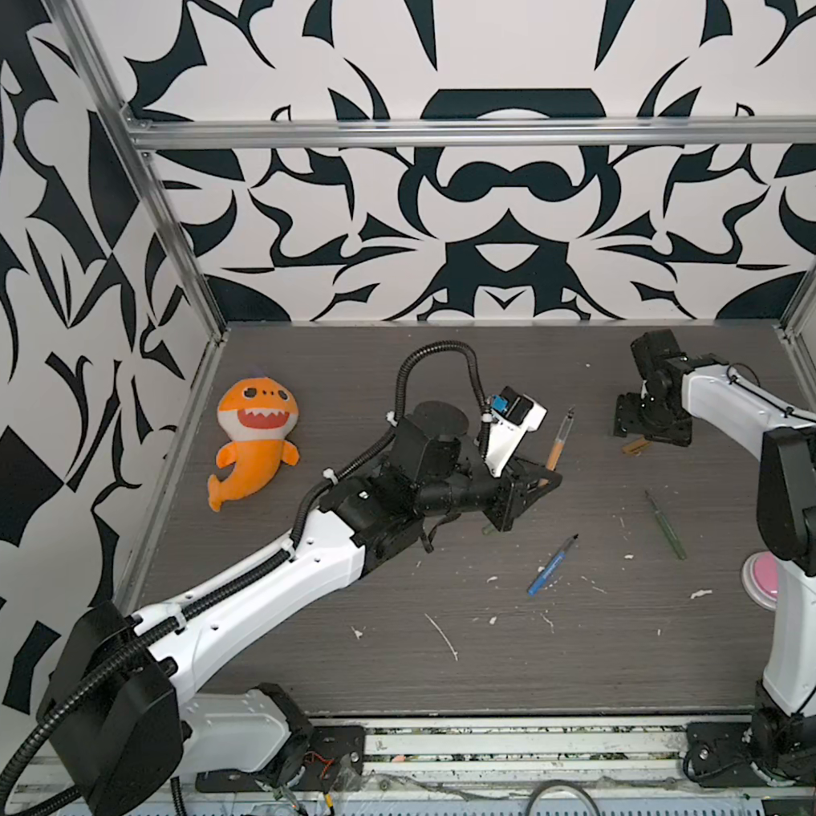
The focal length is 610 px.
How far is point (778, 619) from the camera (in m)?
0.642
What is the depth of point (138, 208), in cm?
103.5
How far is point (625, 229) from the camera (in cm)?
113.2
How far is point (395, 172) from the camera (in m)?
1.035
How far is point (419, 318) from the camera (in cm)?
129.4
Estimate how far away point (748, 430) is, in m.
0.647
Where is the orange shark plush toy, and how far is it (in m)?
(257, 415), 0.988 m
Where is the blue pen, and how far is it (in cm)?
(552, 565), 91.1 cm
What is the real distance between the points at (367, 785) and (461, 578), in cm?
28.2
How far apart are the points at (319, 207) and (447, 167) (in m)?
0.242
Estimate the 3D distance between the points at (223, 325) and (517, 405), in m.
0.877
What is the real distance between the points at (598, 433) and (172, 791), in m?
0.781
